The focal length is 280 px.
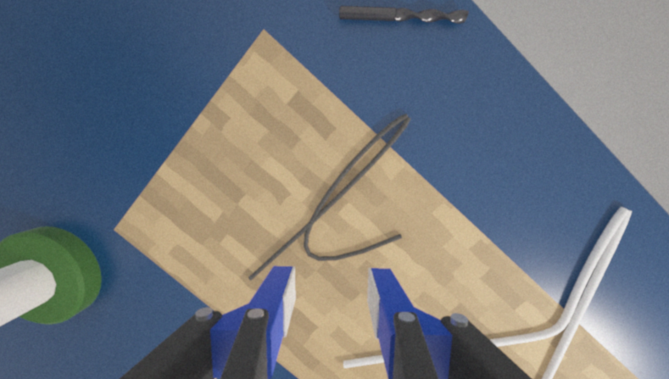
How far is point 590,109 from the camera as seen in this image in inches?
34.66

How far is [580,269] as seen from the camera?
238mm

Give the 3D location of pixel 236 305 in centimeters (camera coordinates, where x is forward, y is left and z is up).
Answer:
(25.7, 9.4, -11.1)

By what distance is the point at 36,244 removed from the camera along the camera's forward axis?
23.3cm

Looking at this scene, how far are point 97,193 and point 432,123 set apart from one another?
298mm

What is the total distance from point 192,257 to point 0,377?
0.27 metres

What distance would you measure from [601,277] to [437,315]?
13.6 cm

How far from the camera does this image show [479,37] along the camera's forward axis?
8.33 inches

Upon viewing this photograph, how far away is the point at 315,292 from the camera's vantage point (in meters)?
0.25

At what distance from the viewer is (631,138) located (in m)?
0.89

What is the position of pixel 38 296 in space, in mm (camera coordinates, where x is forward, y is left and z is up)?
(226, 251, -91)

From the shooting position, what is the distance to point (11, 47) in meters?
0.23

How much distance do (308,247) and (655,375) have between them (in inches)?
13.18

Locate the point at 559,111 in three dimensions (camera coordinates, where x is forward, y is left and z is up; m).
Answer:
(0.218, -0.173, 0.060)

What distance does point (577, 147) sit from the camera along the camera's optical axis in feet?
0.73

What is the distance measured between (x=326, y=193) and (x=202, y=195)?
11.0 cm

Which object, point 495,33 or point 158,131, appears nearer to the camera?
point 495,33

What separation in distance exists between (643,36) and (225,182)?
125.2 cm

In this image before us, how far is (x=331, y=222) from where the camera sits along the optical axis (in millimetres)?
240
